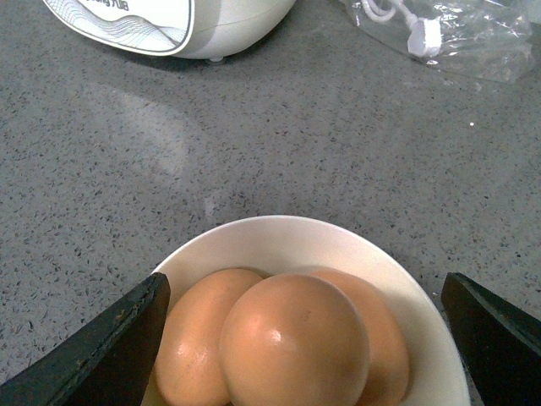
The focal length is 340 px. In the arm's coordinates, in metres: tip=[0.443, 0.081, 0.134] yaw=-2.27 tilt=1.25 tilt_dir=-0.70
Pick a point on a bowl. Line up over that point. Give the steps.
Bowl: at (271, 244)
Spot straight below the gripper: (297, 282)
Gap right in the image ≈ -0.007 m
Gap up in the image ≈ 0.033 m
Image right, in the arm's axes = (cos(yaw), sin(yaw)) = (cos(-2.27), sin(-2.27)) = (-0.644, -0.765)
Image up, in the arm's axes = (-sin(yaw), cos(yaw)) = (0.765, -0.644)
Move = gap right × image right + gap up × image up = -0.007 × (-0.644, -0.765) + 0.033 × (0.765, -0.644) = (0.030, -0.016) m
Goal = tip + move = (0.443, 0.081) + (0.030, -0.016) = (0.473, 0.065) m
Distance to move = √(0.030² + (-0.016)²) = 0.034 m
Lined up already (within 0.02 m)? 0.034 ≥ 0.02, so no
